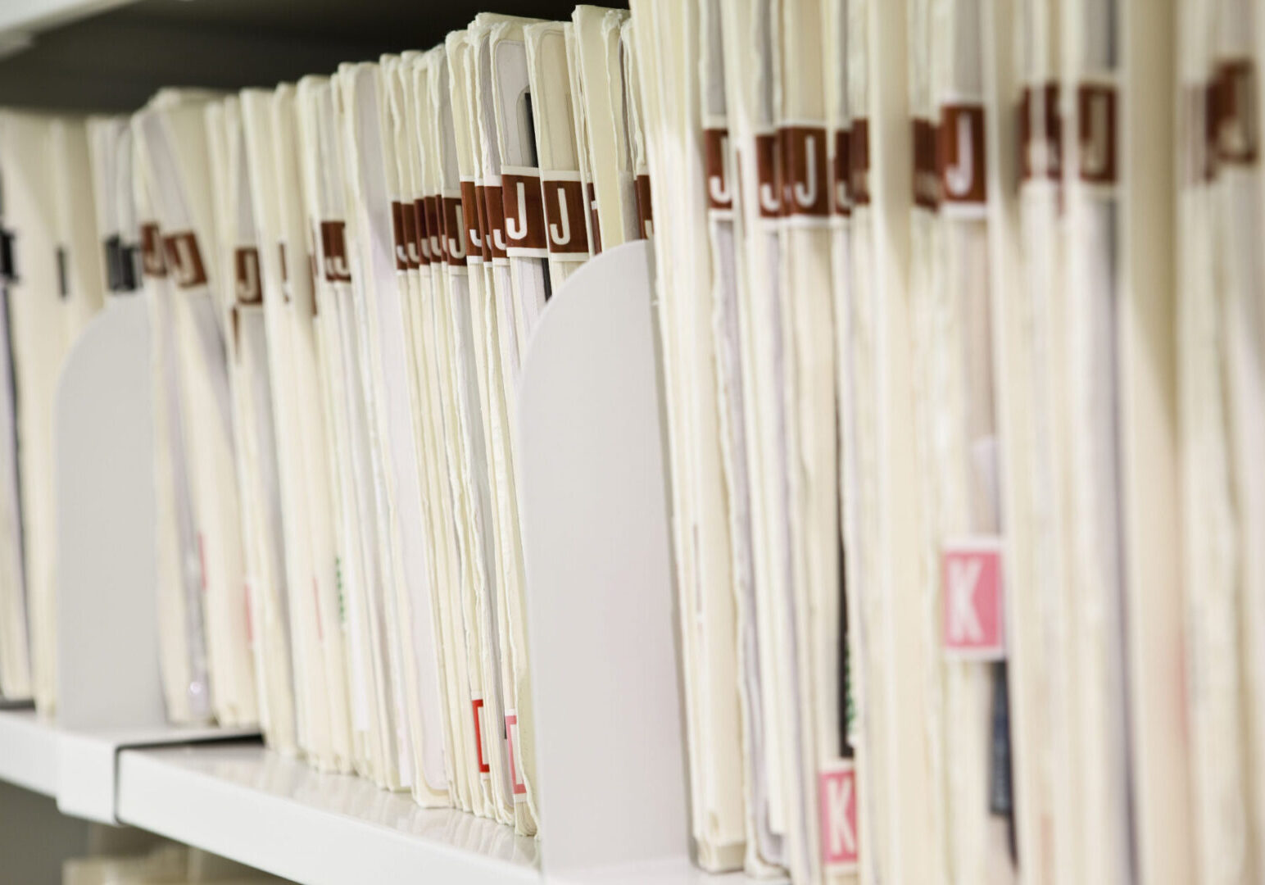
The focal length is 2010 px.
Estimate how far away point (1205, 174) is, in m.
0.458
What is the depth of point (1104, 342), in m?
0.477
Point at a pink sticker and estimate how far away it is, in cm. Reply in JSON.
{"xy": [973, 599], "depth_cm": 49.4}
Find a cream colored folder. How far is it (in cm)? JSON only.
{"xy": [499, 420], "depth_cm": 61.2}
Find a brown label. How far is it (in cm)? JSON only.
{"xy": [1237, 113], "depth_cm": 45.3}
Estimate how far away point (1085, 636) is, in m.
0.477
